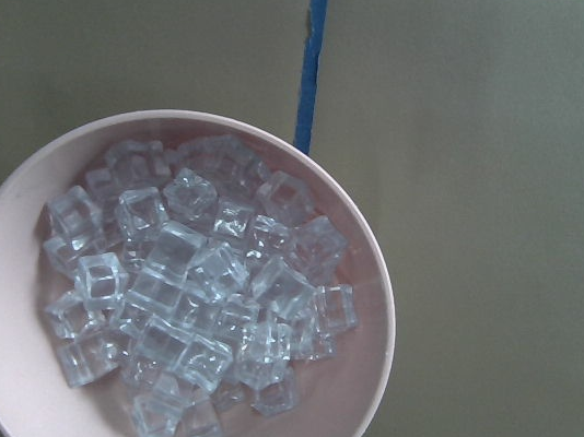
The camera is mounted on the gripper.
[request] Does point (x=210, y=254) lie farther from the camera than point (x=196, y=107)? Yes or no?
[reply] no
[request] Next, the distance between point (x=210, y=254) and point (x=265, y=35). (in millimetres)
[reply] I get 136 mm.
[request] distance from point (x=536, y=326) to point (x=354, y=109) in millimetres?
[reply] Just about 182 mm.
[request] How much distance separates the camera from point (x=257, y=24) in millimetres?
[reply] About 301 mm from the camera.
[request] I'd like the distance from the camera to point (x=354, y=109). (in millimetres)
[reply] The camera is 308 mm from point (x=354, y=109).
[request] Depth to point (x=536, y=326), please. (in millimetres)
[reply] Somewhere near 329 mm.
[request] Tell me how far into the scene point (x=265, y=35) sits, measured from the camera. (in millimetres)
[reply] Roughly 302 mm from the viewpoint.
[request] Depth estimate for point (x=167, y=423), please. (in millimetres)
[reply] The depth is 286 mm.
